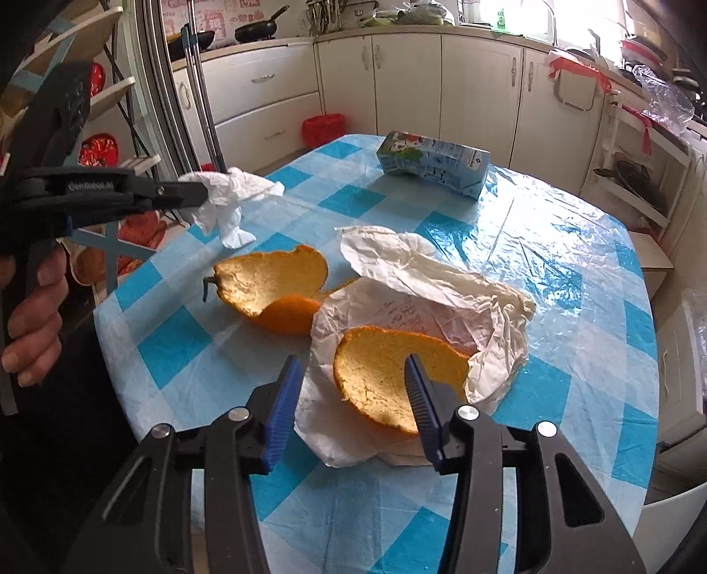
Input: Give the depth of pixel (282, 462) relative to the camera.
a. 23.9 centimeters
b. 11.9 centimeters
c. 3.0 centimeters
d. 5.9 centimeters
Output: b. 11.9 centimeters
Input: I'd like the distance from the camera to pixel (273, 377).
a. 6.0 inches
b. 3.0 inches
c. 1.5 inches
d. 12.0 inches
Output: a. 6.0 inches
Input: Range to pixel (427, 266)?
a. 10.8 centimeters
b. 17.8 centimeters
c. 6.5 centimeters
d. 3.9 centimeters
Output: b. 17.8 centimeters
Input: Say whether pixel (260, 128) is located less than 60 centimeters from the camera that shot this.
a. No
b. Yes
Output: a. No
